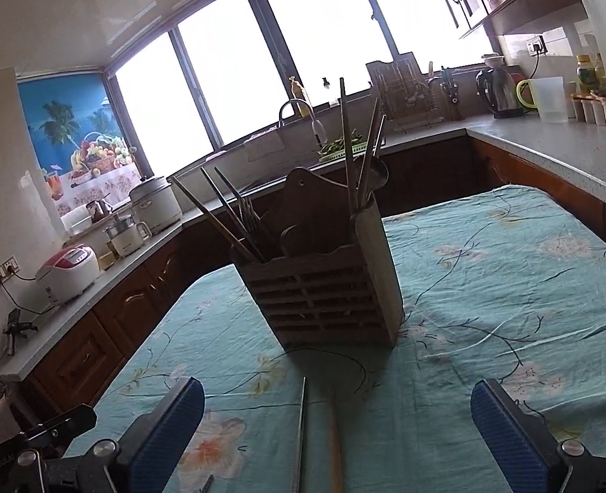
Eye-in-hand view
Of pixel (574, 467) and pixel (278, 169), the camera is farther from pixel (278, 169).
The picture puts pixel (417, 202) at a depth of 1.2 m.
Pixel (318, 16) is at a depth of 1.6 m.
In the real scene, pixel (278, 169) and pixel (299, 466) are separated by 1.8 m, point to point.
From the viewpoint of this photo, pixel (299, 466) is 0.2 m away.
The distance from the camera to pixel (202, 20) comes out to 1.7 m.
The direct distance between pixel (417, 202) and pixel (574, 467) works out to 1.3 m.
